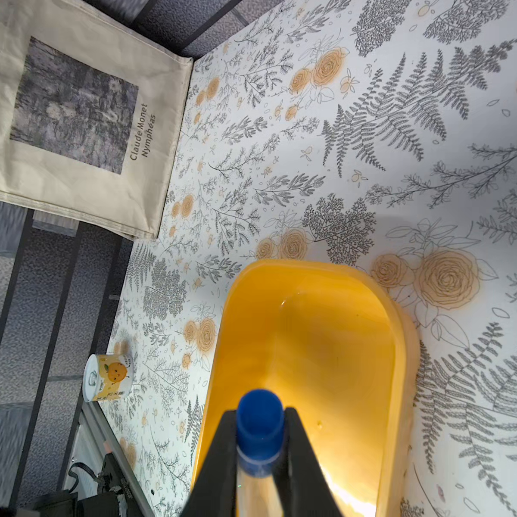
<question>With left and right reversed by mistake, which of the tote or the blue cap near (258, 408) would be picked as 'the one on the left'?</question>
<answer>the blue cap</answer>
<question>Would shoving the tote leftward bring it closer to the middle of the picture?</question>
<answer>no</answer>
<question>To make 'the blue cap near (258, 408) is ___ the camera than the tote' true, which would you put in the blank, closer to or farther from?</question>
<answer>closer to</answer>
